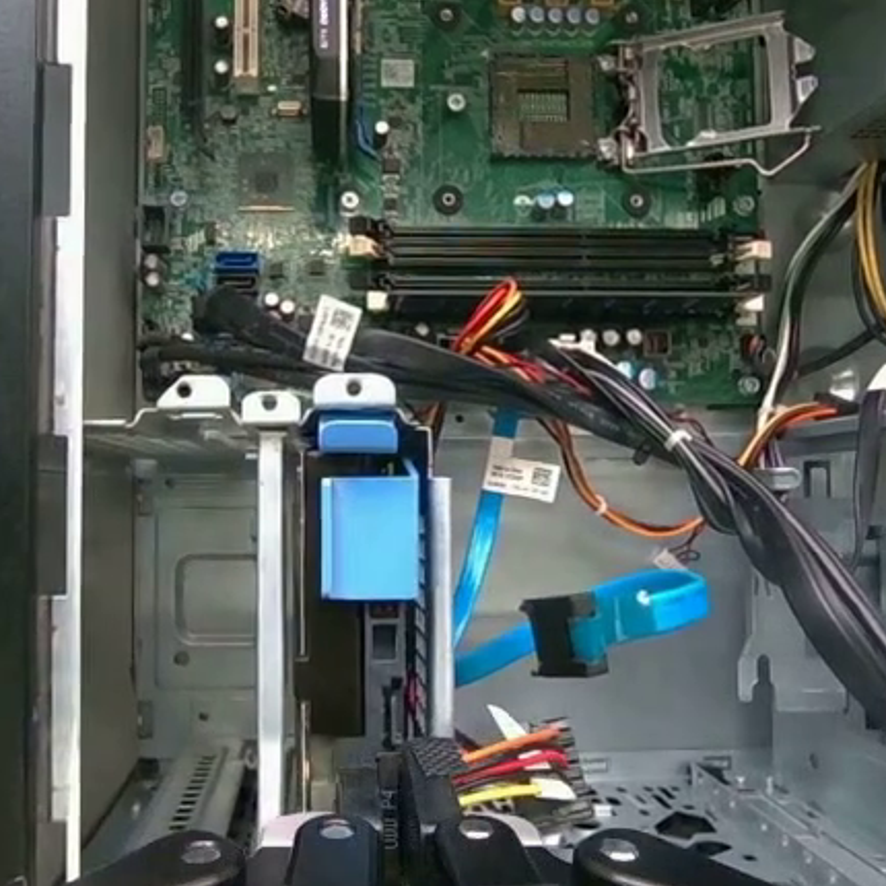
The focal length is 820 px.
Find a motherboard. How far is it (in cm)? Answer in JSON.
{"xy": [378, 134], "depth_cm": 31.5}
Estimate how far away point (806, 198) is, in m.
0.334
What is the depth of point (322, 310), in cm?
24.0
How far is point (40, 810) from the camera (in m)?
0.159
